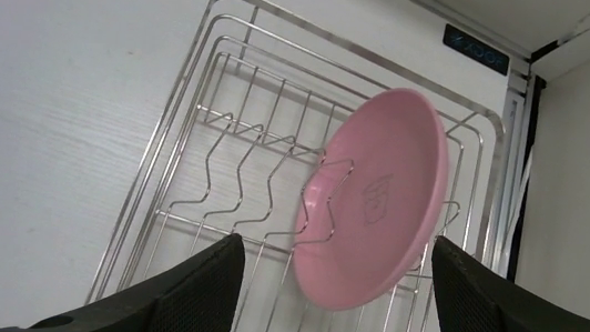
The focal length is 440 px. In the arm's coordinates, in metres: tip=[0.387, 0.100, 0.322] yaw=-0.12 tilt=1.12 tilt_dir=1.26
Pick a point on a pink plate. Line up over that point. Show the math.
Pink plate: pixel (383, 171)
Where the gripper would land: (236, 269)
Error right in the picture ≈ 0.111 m
Error up in the picture ≈ 0.086 m
Picture right, in the arm's axes = (cos(yaw), sin(yaw)) = (cos(-0.12), sin(-0.12)) = (0.993, -0.120)
Picture up, in the arm's axes = (-sin(yaw), cos(yaw)) = (0.120, 0.993)
Move = error right × picture right + error up × picture up = 0.111 × (0.993, -0.120) + 0.086 × (0.120, 0.993) = (0.121, 0.072) m
Goal = tip + move = (0.387, 0.100) + (0.121, 0.072) = (0.508, 0.172) m
Distance to move = √(0.121² + 0.072²) = 0.141 m
Already lined up (within 0.02 m)? 0.141 ≥ 0.02, so no
